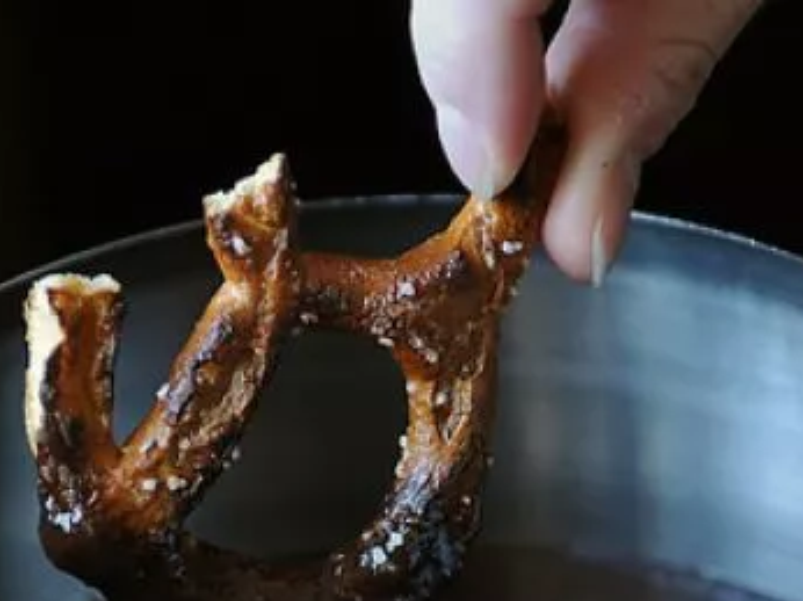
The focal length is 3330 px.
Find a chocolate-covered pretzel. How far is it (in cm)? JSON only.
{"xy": [226, 390], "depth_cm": 40.1}
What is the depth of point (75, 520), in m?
0.394
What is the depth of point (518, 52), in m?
0.412
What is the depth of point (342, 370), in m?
0.472
